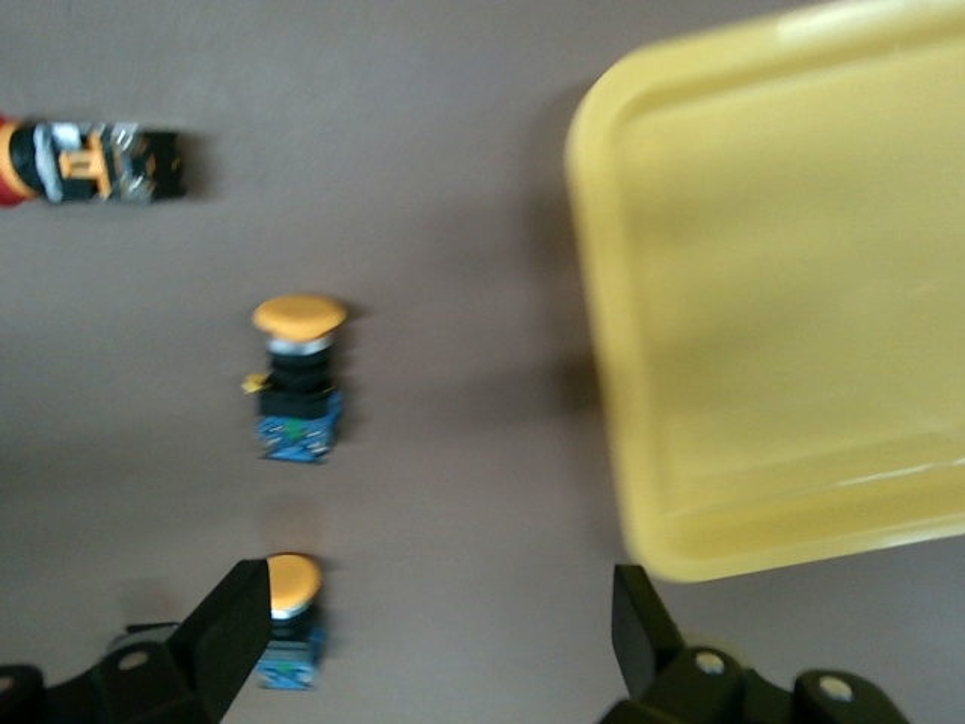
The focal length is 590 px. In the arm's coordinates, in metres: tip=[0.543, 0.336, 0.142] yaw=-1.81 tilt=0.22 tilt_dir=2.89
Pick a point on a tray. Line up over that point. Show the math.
Tray: pixel (786, 287)
Going straight down, the gripper lands at: (462, 385)
Gap right in the image: about 0.161 m
Gap up in the image: about 0.050 m
Image right, in the arm's axes = (cos(yaw), sin(yaw)) = (cos(-1.81), sin(-1.81)) = (-0.237, -0.972)
Image up, in the arm's axes = (-sin(yaw), cos(yaw)) = (0.972, -0.237)
Move = gap right * image right + gap up * image up = 0.161 * (-0.237, -0.972) + 0.050 * (0.972, -0.237) = (0.010, -0.168) m
Target = tip + move = (0.543, 0.336) + (0.010, -0.168) = (0.553, 0.168) m
Length of the move = sqrt(0.010^2 + (-0.168)^2) = 0.168 m
Lined up before the move (within 0.02 m)? 0.168 >= 0.02, so no
